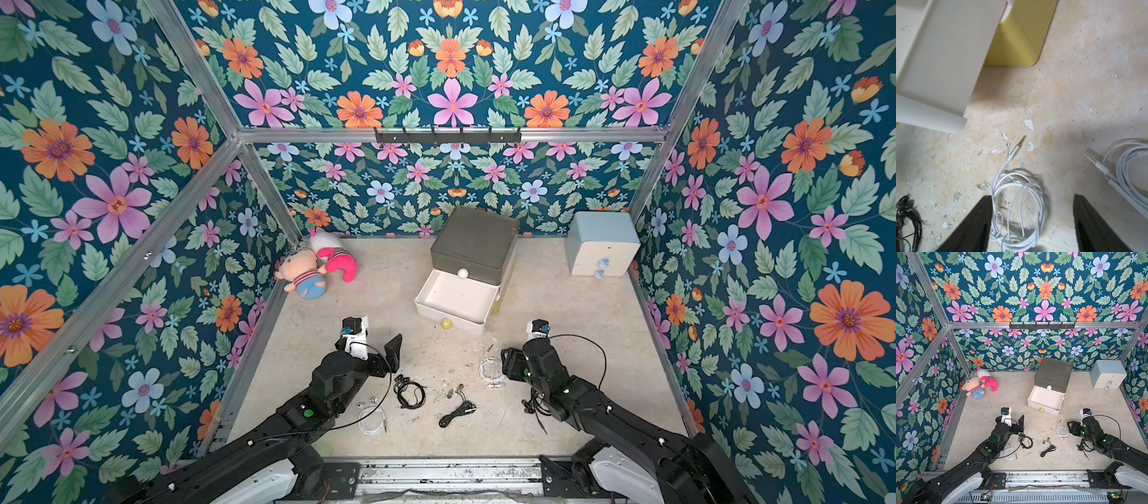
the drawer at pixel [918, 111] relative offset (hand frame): 79 millimetres left, 50 millimetres up, 30 millimetres forward
